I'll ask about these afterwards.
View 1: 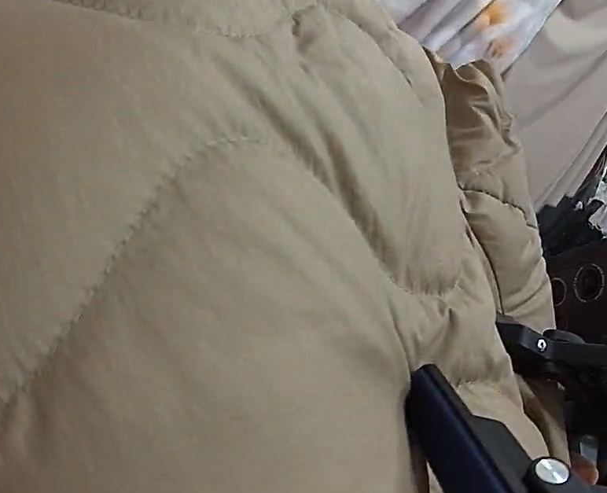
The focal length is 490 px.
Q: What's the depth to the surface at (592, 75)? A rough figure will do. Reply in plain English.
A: From the lens, the surface at (592, 75) is about 996 millimetres away.
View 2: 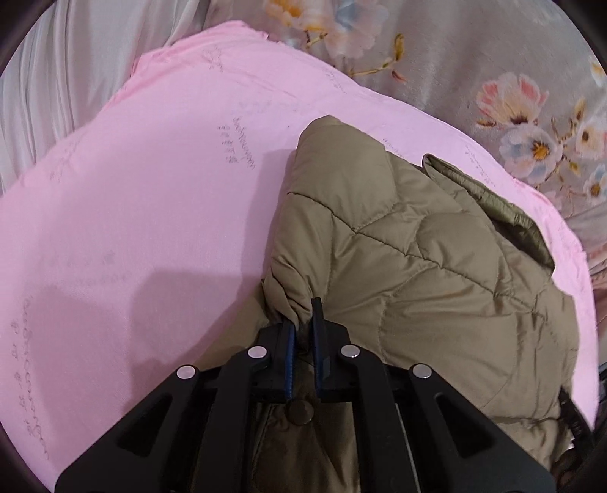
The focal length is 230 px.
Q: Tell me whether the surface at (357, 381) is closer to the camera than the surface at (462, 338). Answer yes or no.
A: yes
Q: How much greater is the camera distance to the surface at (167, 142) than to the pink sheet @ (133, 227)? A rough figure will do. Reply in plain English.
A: The difference in camera distance, the surface at (167, 142) minus the pink sheet @ (133, 227), is 56 millimetres.
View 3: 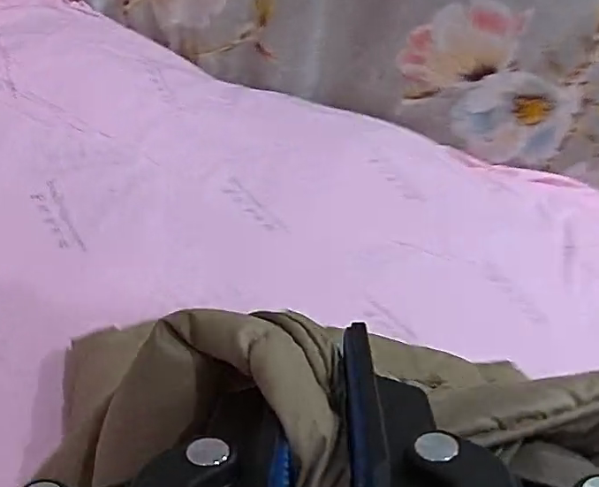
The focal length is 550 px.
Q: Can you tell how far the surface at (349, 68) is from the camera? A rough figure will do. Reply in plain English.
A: The surface at (349, 68) lies at roughly 776 millimetres from the camera.
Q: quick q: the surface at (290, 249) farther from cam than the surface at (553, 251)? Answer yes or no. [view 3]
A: no
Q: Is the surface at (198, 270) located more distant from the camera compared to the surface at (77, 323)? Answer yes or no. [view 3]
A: yes
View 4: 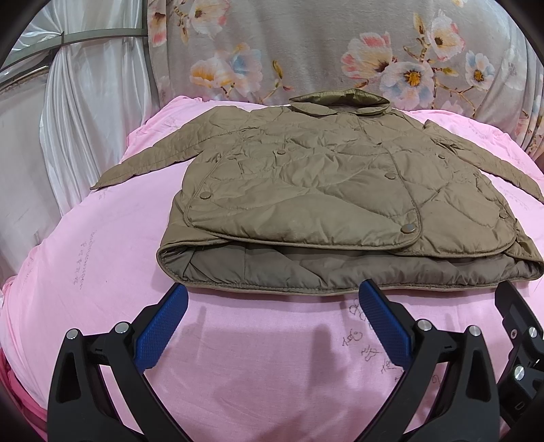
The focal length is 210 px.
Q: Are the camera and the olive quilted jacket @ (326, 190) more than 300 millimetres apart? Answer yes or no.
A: no
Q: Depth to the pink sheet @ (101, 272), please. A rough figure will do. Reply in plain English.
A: The pink sheet @ (101, 272) appears at a camera distance of 182 millimetres.
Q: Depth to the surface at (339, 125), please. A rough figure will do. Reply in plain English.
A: The distance from the camera to the surface at (339, 125) is 399 millimetres.
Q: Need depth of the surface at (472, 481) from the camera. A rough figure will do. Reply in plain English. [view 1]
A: The estimated depth of the surface at (472, 481) from the camera is 83 millimetres.
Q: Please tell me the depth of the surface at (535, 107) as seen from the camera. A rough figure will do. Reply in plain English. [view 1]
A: The distance between the camera and the surface at (535, 107) comes out to 1040 millimetres.
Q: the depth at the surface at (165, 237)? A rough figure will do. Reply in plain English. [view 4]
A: The estimated depth of the surface at (165, 237) from the camera is 171 millimetres.
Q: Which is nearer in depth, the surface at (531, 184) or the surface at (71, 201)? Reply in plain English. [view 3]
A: Comparing the surface at (531, 184) and the surface at (71, 201), the smaller distance from the camera belongs to the surface at (71, 201).
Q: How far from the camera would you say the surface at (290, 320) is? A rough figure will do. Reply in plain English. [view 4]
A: The camera is separated from the surface at (290, 320) by 141 millimetres.
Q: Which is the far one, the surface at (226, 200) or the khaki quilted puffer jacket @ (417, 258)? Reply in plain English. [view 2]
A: Comparing the khaki quilted puffer jacket @ (417, 258) and the surface at (226, 200), the more distant object is the surface at (226, 200).
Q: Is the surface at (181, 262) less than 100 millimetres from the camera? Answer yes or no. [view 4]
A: no
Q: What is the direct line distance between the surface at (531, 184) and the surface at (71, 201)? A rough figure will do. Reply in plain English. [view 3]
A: In the real scene, the surface at (531, 184) and the surface at (71, 201) are separated by 746 millimetres, point to point.
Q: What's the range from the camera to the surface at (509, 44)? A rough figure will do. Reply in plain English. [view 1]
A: The camera sees the surface at (509, 44) at a depth of 965 millimetres.
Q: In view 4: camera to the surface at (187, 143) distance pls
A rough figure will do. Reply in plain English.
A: The depth of the surface at (187, 143) is 400 millimetres.
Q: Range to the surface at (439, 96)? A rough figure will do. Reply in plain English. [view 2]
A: The camera sees the surface at (439, 96) at a depth of 389 millimetres.
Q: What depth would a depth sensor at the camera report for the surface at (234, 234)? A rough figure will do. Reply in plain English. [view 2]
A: Measured from the camera, the surface at (234, 234) is 142 millimetres away.
